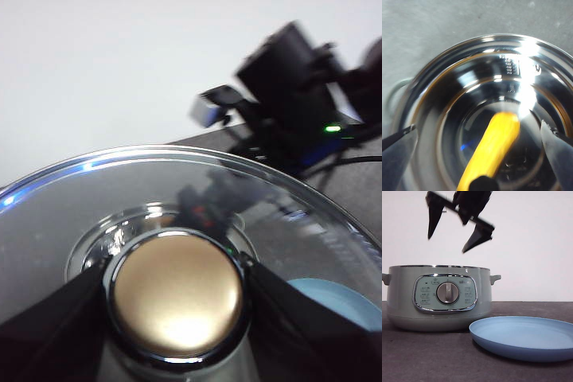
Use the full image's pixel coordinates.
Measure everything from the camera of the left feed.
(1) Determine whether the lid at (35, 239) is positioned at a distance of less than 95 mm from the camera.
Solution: No.
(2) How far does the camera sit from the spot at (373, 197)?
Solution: Roughly 801 mm.
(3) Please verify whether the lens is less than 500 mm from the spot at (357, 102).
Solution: Yes.
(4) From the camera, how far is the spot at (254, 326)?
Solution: The spot at (254, 326) sits about 109 mm away.
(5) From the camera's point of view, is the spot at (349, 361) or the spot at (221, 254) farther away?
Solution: The spot at (221, 254), I'd say.
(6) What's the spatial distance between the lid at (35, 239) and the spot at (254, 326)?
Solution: 129 mm or so.
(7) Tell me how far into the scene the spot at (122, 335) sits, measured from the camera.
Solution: It's about 91 mm away.
